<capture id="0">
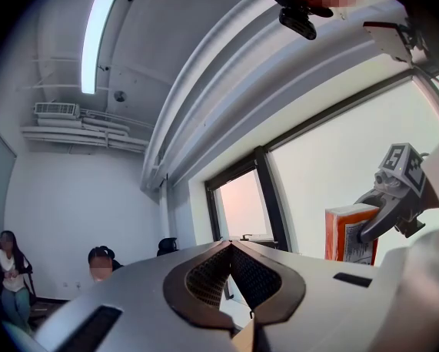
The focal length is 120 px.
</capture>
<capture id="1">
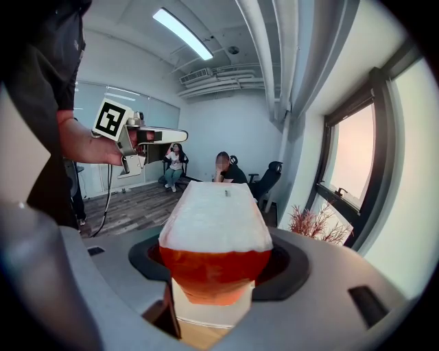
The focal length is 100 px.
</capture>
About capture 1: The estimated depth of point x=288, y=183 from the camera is one thousand five hundred twenty-nine millimetres.
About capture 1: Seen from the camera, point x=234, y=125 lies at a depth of two thousand four hundred sixty-five millimetres.
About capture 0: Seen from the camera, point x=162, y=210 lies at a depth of one thousand seven hundred fifty-two millimetres.
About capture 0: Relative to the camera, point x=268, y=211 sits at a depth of eight hundred ninety-five millimetres.
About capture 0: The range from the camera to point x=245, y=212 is one thousand one hundred ninety-one millimetres.
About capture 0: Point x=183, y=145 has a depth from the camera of one thousand one hundred thirty-four millimetres.
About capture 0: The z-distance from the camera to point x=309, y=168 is seven hundred sixty-six millimetres.
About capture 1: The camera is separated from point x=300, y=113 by one thousand two hundred sixty-six millimetres.
